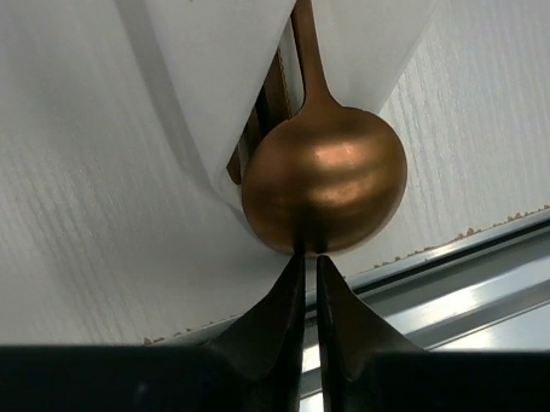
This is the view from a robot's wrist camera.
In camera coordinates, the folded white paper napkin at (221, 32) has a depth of 5 inches.
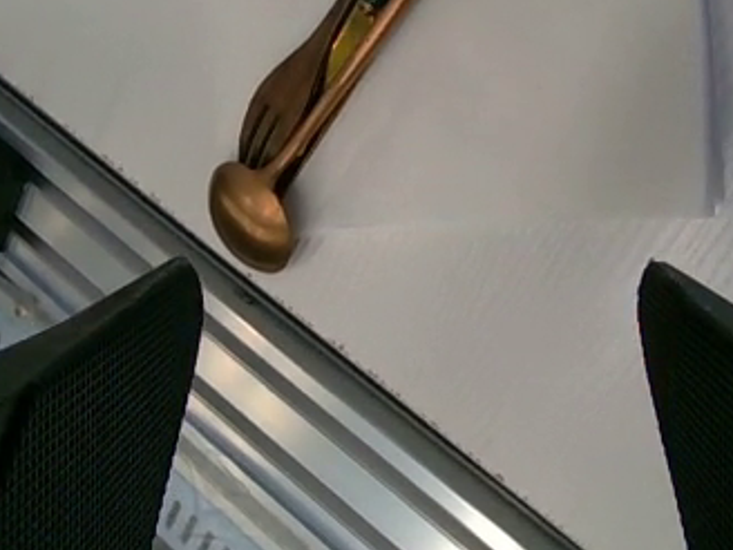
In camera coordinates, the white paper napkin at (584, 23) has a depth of 11 inches.
